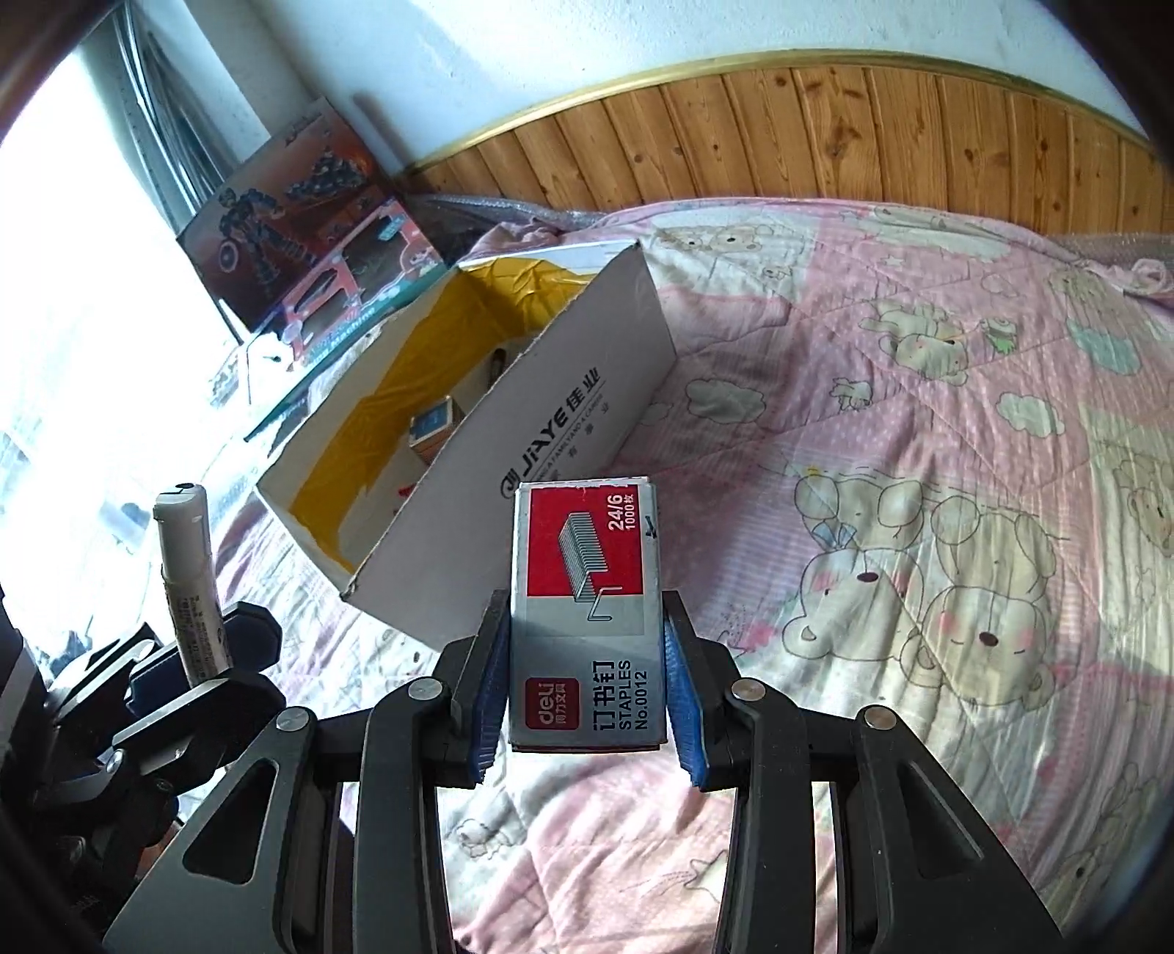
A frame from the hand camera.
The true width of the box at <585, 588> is 3.6 cm.
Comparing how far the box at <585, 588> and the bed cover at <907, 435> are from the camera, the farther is the bed cover.
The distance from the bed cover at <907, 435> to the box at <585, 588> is 27.2 cm.
